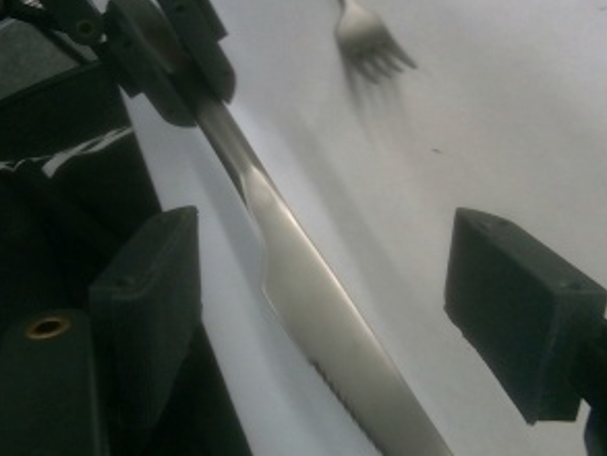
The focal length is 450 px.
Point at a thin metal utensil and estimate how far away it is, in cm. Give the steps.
Position in the image: (376, 57)
Endpoints: (336, 37), (371, 11)
Apparent size = √((371 − 336)² + (37 − 11)²) = 44 px
True size ≈ 2.1 cm
Depth = focal length × true size ÷ apparent size = 450 × 2.1 ÷ 44 = 21.5 cm
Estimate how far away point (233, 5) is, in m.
0.228
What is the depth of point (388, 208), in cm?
18.4
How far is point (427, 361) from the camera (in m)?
0.165
